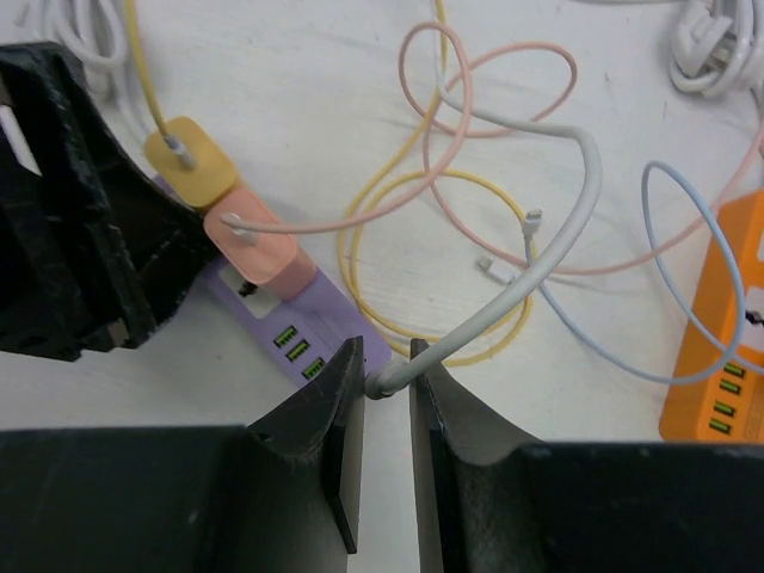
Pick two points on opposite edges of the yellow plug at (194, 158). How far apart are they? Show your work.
True span ≈ 2.7 cm
Endpoints: (167, 183), (213, 141)
Span in pixels = √((213 - 167)² + (183 - 141)²) = 62 px
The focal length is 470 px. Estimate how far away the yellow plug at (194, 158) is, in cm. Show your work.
Depth = focal length × true span / span in pixels = 470 × 2.7 / 62 = 20.5 cm
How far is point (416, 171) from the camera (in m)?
0.29
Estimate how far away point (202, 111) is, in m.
0.29
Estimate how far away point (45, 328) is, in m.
0.15
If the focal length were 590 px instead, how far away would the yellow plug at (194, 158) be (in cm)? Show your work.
Depth = focal length × true span / span in pixels = 590 × 2.7 / 62 = 25.7 cm
